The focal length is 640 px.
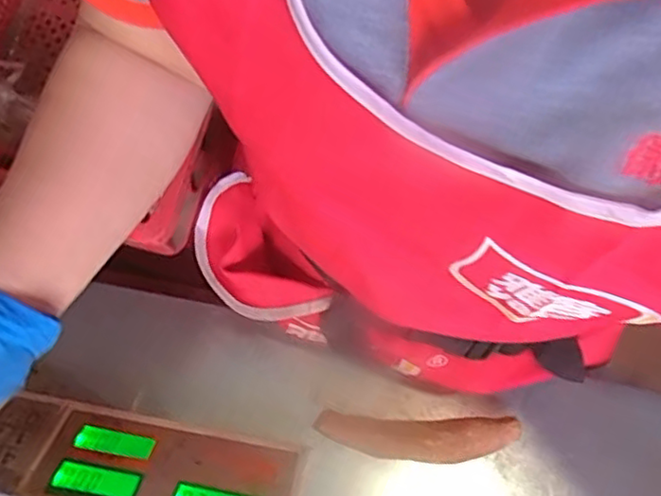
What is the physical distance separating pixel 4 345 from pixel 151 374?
23.6cm

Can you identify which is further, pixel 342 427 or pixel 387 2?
pixel 342 427

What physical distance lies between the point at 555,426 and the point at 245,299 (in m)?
0.28

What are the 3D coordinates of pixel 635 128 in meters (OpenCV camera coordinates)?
(0.094, -0.037, 0.197)

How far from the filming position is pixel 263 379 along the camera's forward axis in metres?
0.54

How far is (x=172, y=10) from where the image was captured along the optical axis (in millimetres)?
241

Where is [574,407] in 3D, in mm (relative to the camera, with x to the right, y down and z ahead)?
(203, 133, 533)

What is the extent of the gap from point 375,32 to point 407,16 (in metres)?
0.01

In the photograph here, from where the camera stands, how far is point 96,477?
0.45 meters

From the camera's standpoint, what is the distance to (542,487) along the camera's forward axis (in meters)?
0.51

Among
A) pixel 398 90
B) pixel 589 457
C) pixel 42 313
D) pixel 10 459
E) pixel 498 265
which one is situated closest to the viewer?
pixel 398 90

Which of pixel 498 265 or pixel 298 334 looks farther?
pixel 298 334

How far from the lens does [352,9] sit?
20.7cm

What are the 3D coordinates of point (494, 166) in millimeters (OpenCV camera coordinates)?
(56, -28, 218)

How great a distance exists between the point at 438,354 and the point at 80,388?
285 millimetres

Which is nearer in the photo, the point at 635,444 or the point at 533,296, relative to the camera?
the point at 533,296

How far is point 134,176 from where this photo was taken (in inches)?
14.39

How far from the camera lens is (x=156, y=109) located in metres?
0.37

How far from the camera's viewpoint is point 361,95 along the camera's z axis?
0.22 metres

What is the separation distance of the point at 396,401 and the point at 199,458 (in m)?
0.17

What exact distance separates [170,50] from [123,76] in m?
0.03

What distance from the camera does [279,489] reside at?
1.500 feet

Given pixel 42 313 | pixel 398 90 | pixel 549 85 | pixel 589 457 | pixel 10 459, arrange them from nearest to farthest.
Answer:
pixel 549 85 → pixel 398 90 → pixel 42 313 → pixel 10 459 → pixel 589 457
